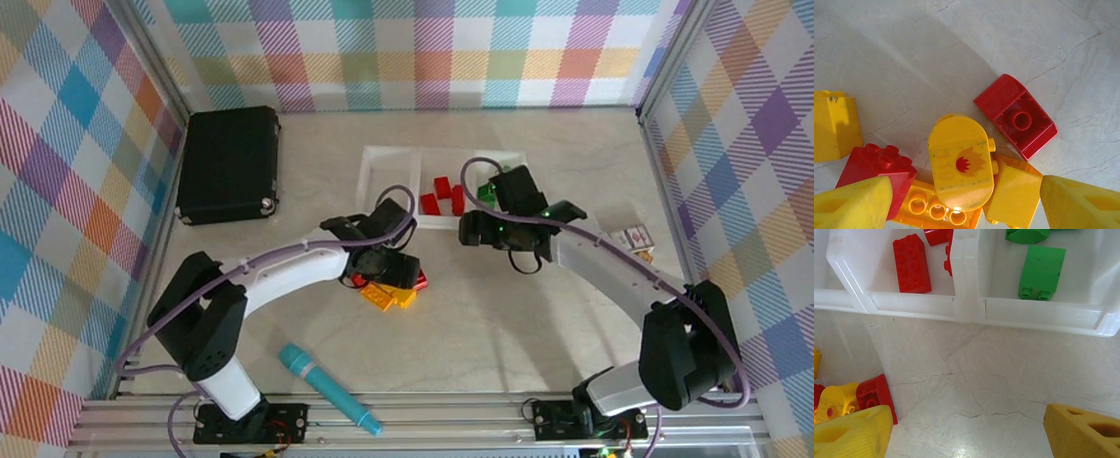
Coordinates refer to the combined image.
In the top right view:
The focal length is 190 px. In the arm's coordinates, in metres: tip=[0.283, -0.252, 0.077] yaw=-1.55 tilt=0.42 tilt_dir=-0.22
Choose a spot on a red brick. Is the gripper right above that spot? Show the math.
Red brick: pixel (877, 164)
Spot straight below the gripper: (961, 168)
Gap right in the picture ≈ -0.051 m
Gap up in the picture ≈ 0.006 m
Picture right, in the arm's axes = (cos(yaw), sin(yaw)) = (cos(-1.55), sin(-1.55)) = (0.021, -1.000)
Picture up, in the arm's axes = (-sin(yaw), cos(yaw)) = (1.000, 0.021)
Move = gap right × picture right + gap up × picture up = -0.051 × (0.021, -1.000) + 0.006 × (1.000, 0.021) = (0.005, 0.051) m
Goal = tip + move = (0.283, -0.252) + (0.005, 0.051) = (0.288, -0.201) m
Length of the move = √(0.005² + 0.051²) = 0.051 m
Lined up (within 0.02 m)? 0.051 ≥ 0.02, so no
